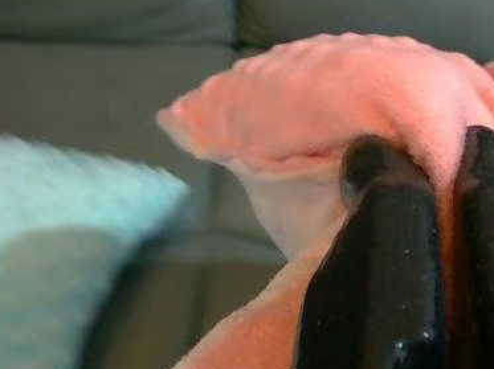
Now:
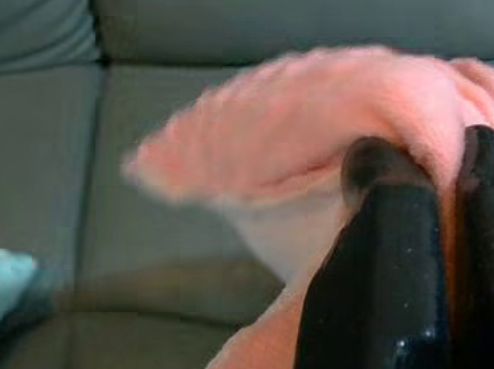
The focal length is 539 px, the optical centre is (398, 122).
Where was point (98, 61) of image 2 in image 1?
[234, 43]
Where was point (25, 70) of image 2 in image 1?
[178, 45]
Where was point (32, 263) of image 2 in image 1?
[185, 189]
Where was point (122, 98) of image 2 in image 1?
hidden
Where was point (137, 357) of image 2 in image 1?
[258, 275]
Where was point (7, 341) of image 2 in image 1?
[162, 246]
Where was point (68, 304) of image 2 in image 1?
[206, 227]
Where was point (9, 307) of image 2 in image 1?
[167, 219]
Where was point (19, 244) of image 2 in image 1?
[173, 175]
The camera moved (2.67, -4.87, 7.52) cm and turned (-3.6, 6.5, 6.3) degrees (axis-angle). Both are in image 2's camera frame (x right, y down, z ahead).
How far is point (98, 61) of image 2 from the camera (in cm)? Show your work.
In image 1: (234, 43)
Lens distortion: small
With the camera's turn undone = (234, 43) rotated by (3.6, -6.5, -6.3) degrees = (152, 27)
Parallax in x = 152 − 98 = 54 px
Pixels from centre = 152 − 398 = -246 px
Depth = (focal length × move right − pixels from centre × move ahead) ÷ parallax = (539 × 2.67 − (-246) × 7.52) ÷ 54 = (1439.13 − (-1849.92)) ÷ 54 = 3289.05 ÷ 54 = 60.9 cm
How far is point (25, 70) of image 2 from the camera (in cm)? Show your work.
In image 1: (178, 45)
Lens distortion: small
With the camera's turn undone = (178, 45) rotated by (3.6, -6.5, -6.3) degrees = (91, 35)
Parallax in x = 91 − 25 = 66 px
Pixels from centre = 91 − 398 = -307 px
Depth = (focal length × move right − pixels from centre × move ahead) ÷ parallax = (539 × 2.67 − (-307) × 7.52) ÷ 66 = (1439.13 − (-2308.64)) ÷ 66 = 3747.77 ÷ 66 = 56.8 cm
